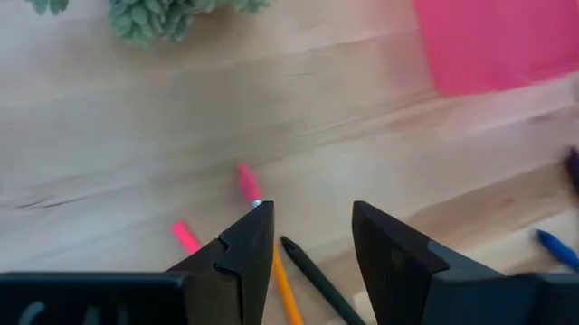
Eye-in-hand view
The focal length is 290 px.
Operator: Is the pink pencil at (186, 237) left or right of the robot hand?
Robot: Left.
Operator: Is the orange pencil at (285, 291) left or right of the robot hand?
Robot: Left.
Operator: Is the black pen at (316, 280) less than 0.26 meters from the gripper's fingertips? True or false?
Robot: True.
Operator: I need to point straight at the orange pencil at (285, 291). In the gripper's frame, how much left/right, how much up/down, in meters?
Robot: Left by 0.015 meters; down by 0.094 meters.
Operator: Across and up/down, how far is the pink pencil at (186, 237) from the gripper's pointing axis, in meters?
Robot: Left by 0.078 meters; down by 0.053 meters.
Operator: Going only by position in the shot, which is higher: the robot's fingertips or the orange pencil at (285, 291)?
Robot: The robot's fingertips.
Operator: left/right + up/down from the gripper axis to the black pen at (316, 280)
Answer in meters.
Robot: Right by 0.007 meters; down by 0.090 meters.
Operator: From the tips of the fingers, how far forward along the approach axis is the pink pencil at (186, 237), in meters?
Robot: Approx. 0.065 meters.
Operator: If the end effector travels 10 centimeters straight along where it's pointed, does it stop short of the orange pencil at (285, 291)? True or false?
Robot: False.
